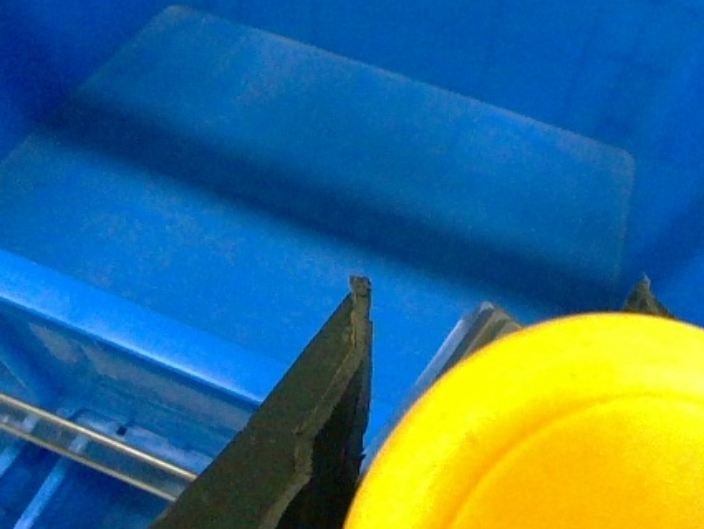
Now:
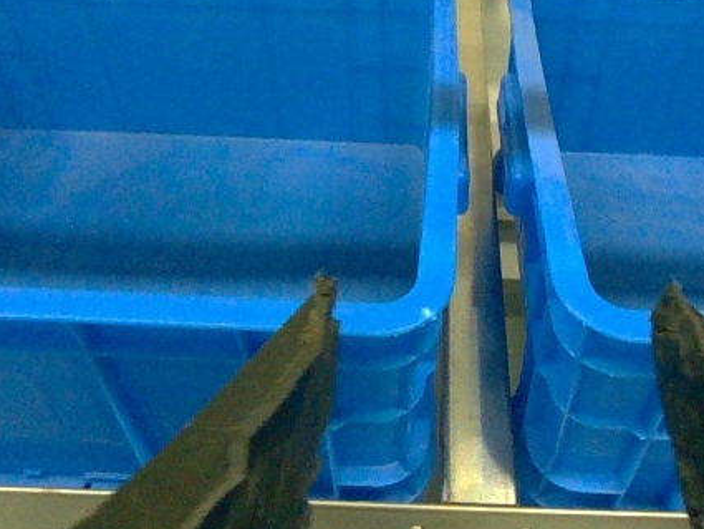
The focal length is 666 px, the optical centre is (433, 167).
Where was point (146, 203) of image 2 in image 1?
[324, 138]
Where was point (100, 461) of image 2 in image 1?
hidden
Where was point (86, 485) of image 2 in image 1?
hidden
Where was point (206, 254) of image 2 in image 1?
[378, 220]
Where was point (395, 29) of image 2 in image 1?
[661, 22]
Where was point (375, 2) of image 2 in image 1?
out of view
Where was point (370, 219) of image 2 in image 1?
[562, 229]
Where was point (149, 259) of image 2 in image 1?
[319, 208]
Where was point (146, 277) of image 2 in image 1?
[312, 230]
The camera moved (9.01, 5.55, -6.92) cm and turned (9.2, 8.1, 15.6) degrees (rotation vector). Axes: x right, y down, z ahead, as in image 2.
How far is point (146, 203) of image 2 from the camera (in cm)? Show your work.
Match in image 1: (324, 138)
Lens distortion: small
Corrected for the turn = (324, 138) rotated by (-9.2, -8.1, -15.6) degrees = (235, 290)
Parallax in x = 235 − 146 = 89 px
Pixels from centre = 235 − 433 = -198 px
Depth = (focal length × move right − pixels from centre × move ahead) ÷ parallax = (666 × 9.01 − (-198) × (-6.92)) ÷ 89 = (6000.66 − 1370.16) ÷ 89 = 4630.5 ÷ 89 = 52.0 cm
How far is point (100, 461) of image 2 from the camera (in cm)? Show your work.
Match in image 1: hidden, so can't triangulate
Depth ≈ 32.6 cm
